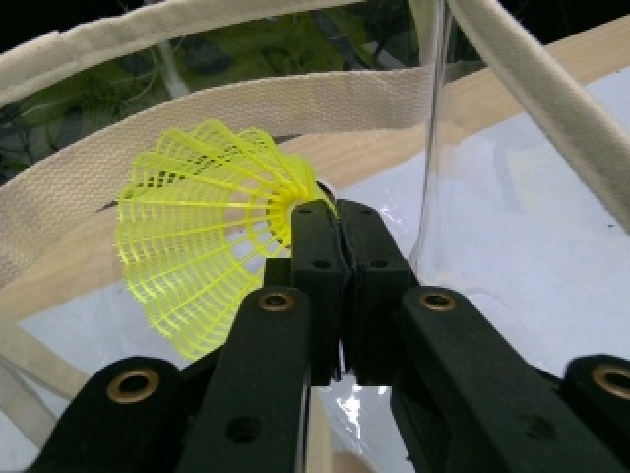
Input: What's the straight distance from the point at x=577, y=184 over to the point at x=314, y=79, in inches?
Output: 10.8 in.
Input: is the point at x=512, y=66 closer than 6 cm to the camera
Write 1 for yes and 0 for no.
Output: 0
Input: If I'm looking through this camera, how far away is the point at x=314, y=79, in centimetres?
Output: 15.7 cm.
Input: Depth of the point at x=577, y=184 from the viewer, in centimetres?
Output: 33.9 cm.
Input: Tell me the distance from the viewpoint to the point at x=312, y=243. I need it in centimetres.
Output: 9.6 cm.
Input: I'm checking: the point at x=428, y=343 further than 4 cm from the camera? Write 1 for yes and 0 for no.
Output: 1
